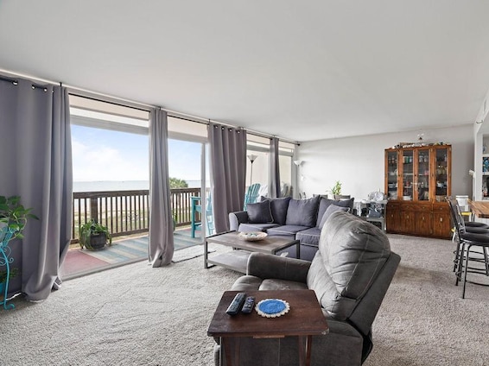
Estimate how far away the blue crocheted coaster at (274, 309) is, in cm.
124.9
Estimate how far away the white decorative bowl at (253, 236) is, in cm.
340.0
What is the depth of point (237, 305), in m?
1.265
